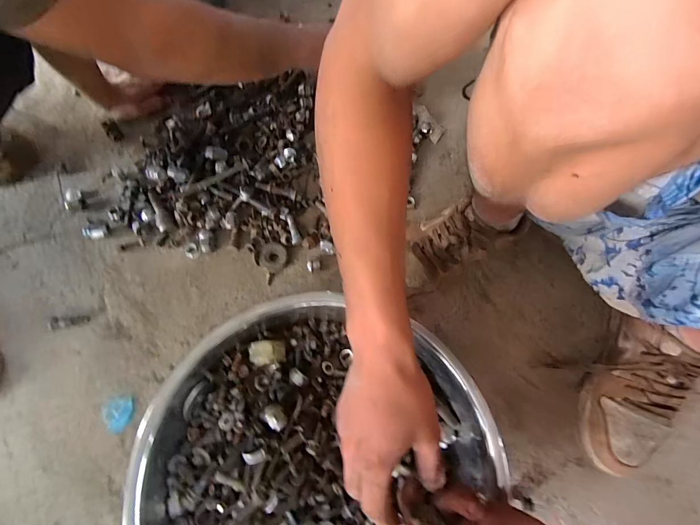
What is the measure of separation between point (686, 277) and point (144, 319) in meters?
0.628

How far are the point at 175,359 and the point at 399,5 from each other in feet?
1.623

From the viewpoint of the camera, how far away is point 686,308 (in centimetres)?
28.5

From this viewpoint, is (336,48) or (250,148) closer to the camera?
(336,48)

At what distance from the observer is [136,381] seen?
1.527 feet

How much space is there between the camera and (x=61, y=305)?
503 millimetres

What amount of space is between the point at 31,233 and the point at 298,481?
55.1 centimetres

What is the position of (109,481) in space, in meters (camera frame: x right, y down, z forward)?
(-0.294, 0.268, 0.427)

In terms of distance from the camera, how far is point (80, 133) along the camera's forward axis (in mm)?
612

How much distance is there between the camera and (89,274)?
20.39 inches

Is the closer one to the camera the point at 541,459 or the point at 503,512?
the point at 503,512

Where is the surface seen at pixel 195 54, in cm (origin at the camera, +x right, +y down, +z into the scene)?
(-14.9, -20.0, 33.5)

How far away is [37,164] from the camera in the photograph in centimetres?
57.9

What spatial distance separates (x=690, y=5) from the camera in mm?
95

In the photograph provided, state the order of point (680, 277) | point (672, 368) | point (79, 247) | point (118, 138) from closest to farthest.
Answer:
point (680, 277) < point (672, 368) < point (79, 247) < point (118, 138)

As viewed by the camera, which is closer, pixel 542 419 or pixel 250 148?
pixel 542 419

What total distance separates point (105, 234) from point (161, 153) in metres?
0.156

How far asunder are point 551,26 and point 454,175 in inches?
18.90

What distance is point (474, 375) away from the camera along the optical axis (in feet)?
1.586

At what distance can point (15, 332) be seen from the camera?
486 mm

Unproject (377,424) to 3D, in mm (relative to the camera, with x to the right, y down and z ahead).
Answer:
(21, 121, 260)

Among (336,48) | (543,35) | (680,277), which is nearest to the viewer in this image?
(543,35)

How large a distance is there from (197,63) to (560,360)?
0.572m
